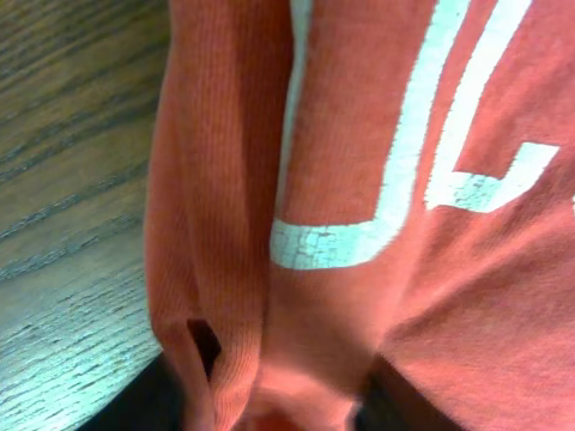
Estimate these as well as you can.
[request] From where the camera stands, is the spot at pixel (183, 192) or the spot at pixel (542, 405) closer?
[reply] the spot at pixel (183, 192)
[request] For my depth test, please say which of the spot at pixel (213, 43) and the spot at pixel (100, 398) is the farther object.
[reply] the spot at pixel (100, 398)
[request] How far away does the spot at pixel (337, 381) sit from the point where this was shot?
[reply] 8.2 centimeters
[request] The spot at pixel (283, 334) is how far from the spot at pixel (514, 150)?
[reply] 6.3 centimeters
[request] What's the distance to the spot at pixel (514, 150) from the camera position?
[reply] 8.6 centimeters
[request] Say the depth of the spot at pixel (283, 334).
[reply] 7.6 centimeters
